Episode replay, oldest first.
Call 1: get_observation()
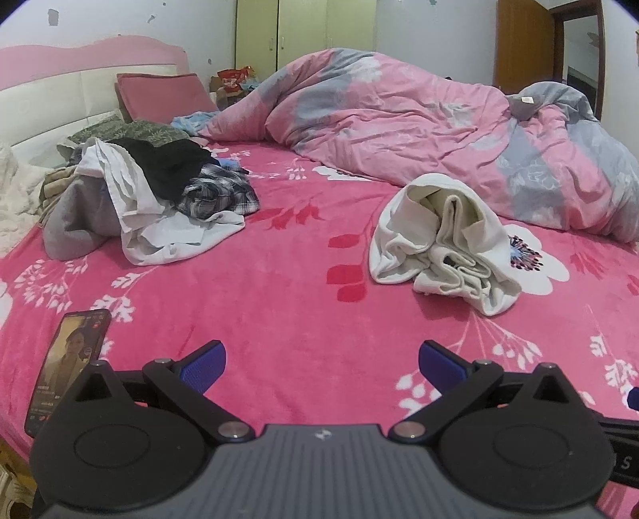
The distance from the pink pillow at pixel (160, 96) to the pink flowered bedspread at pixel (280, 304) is 122 cm.
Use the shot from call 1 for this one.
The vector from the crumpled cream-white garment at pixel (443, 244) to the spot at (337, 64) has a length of 77 cm.
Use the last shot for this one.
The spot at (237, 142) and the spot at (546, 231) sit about 105 cm from each other.
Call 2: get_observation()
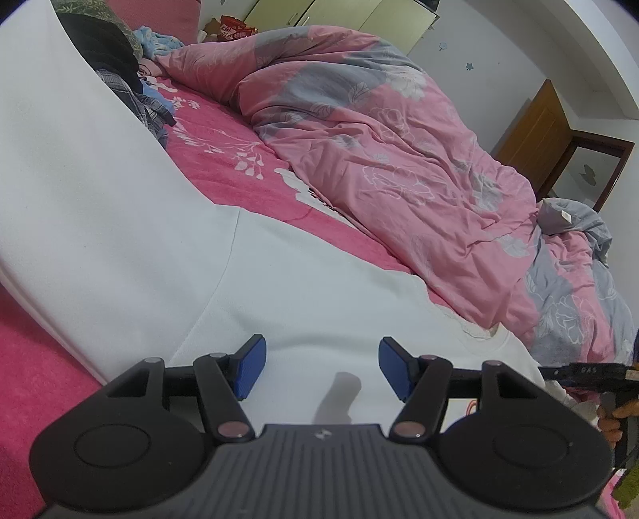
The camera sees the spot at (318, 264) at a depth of 24 cm.
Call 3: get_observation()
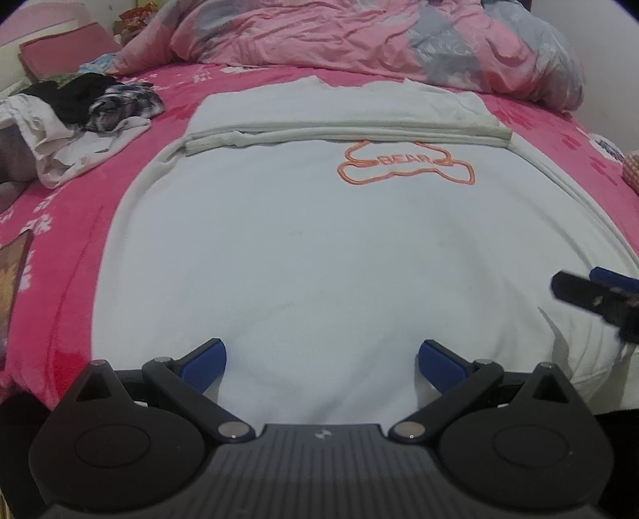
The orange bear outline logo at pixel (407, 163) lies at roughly 26 cm from the camera.
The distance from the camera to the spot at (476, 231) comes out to 20 cm.
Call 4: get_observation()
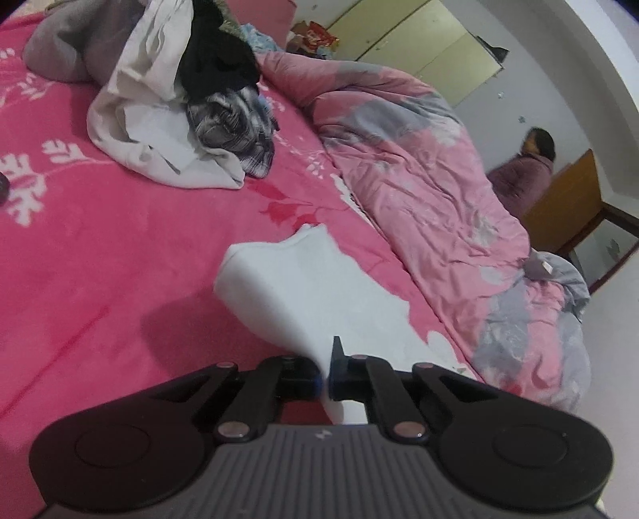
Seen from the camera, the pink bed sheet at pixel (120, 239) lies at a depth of 16 cm.
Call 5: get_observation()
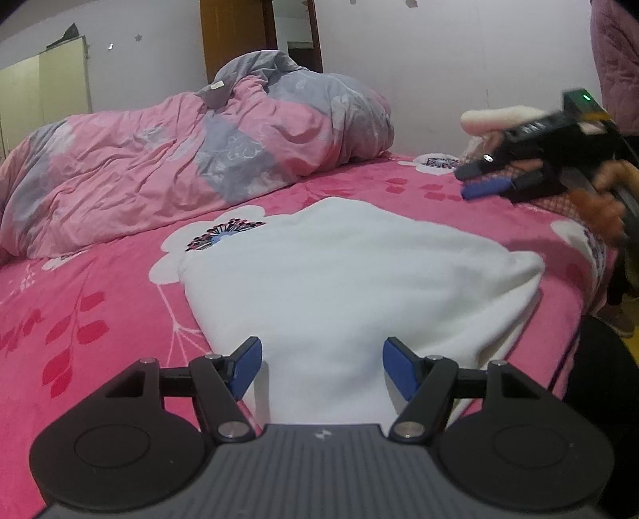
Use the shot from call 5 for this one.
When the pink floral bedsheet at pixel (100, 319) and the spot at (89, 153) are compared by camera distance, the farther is the spot at (89, 153).
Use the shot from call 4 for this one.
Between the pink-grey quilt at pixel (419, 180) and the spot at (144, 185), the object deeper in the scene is the pink-grey quilt at pixel (419, 180).
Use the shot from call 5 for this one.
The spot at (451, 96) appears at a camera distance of 121 cm.
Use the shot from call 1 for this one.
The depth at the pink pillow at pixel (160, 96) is 97 cm.
